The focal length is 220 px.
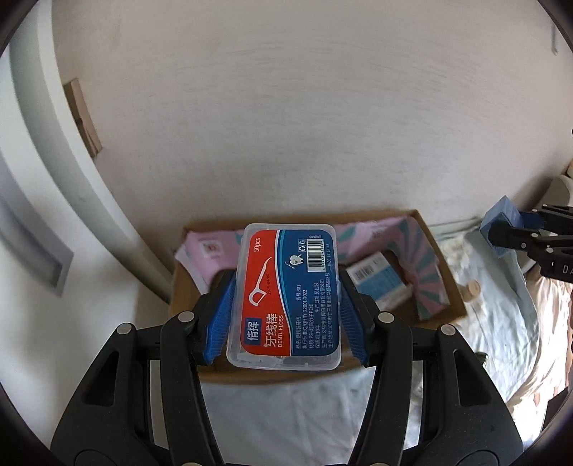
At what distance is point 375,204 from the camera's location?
10.31 inches

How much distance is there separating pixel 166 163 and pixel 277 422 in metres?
0.310

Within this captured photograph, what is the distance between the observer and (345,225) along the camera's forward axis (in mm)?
261

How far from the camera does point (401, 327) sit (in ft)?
0.219

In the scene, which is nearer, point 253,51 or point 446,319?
point 253,51

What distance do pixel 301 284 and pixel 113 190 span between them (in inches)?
9.45

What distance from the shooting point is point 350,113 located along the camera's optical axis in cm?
17.2

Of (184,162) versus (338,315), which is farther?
(184,162)

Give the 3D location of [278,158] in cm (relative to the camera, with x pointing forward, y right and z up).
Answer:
(20.5, -0.6, 7.5)

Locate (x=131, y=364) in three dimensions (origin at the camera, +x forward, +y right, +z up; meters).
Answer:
(0.049, -0.050, -0.042)

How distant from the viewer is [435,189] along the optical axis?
0.823 ft

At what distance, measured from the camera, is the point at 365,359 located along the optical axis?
0.063 meters

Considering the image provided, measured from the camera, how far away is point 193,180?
211mm

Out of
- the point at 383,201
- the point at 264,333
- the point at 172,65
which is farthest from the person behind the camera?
the point at 383,201

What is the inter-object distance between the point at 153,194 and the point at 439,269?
13.80 inches

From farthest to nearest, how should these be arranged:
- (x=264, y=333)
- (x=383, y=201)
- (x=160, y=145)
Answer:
1. (x=383, y=201)
2. (x=160, y=145)
3. (x=264, y=333)

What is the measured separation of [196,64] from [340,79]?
4.67 inches

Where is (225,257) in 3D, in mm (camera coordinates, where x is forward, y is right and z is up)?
(259, -71, -28)

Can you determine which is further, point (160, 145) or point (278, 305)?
point (160, 145)

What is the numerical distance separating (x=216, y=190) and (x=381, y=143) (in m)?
0.183

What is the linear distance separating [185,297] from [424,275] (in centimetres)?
29.4

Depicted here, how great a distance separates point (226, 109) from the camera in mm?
160

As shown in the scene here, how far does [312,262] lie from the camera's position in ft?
0.349
